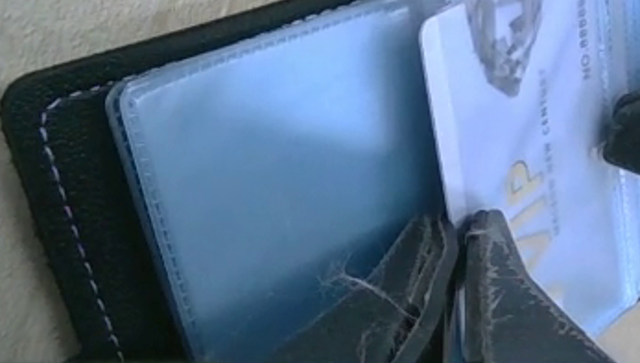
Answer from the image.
**Please determine how far apart the whitish credit card @ [522, 126] and the point at [511, 69] are. Tell me briefly.**
Somewhere around 1.3 centimeters.

**What's the camera depth reading for the whitish credit card @ [522, 126]? Answer in a sentence.**
The camera is 15.3 centimeters from the whitish credit card @ [522, 126].

**Estimate depth: the point at [408, 244]. Tell me briefly.**
12.1 centimeters from the camera.

**Give an estimate of the distance between the point at [605, 139] and the point at [388, 69]. Tell me briefly.**
Just about 6.3 centimeters.

